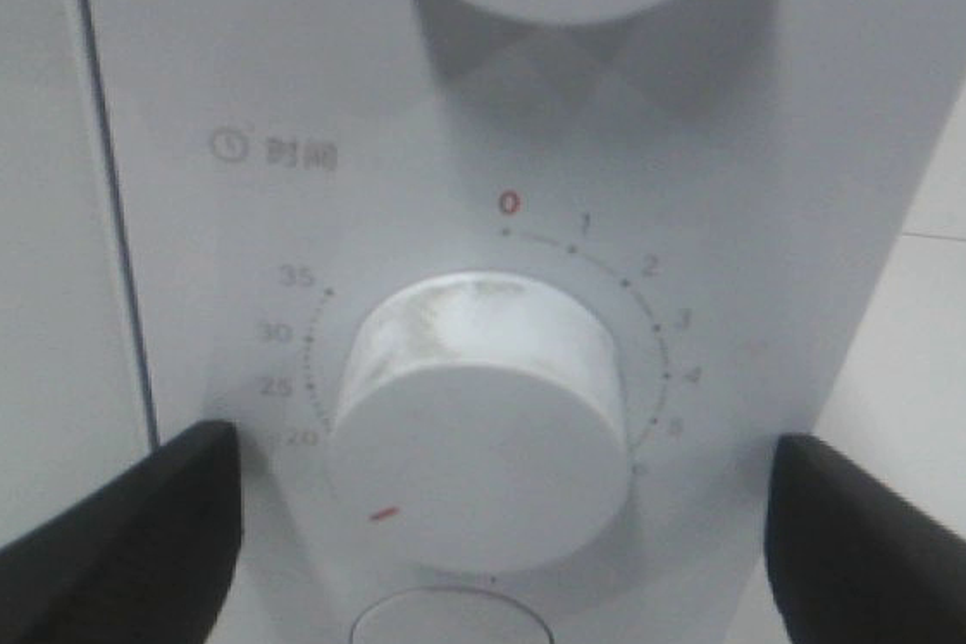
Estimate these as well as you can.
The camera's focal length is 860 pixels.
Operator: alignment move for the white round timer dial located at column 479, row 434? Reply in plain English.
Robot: Go 0.005 m to the left and 0.019 m up.
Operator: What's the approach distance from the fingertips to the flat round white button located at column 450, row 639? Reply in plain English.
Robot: Still 0.012 m.
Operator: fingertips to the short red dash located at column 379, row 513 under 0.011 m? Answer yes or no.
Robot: no
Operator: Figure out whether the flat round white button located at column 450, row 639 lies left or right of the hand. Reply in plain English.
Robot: I'm going with left.
